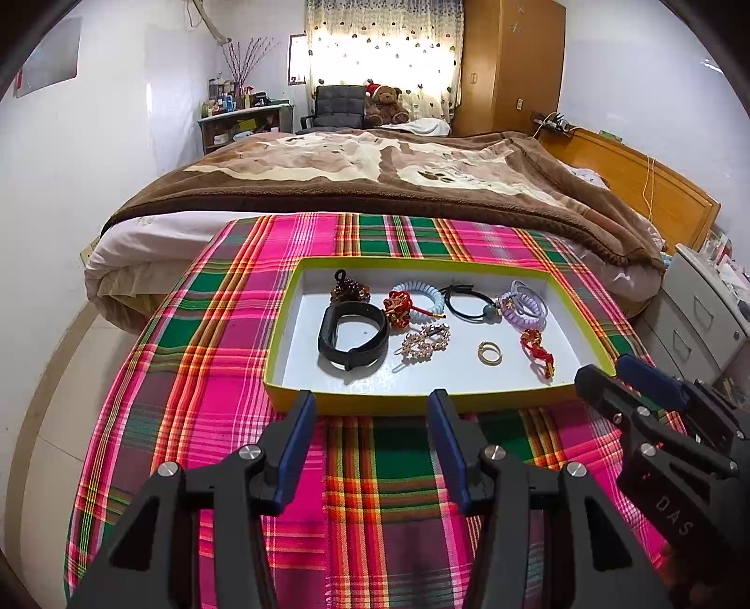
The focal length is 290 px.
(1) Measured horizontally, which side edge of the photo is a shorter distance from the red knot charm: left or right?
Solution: right
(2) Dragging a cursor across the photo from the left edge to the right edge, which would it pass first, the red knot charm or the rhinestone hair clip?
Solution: the rhinestone hair clip
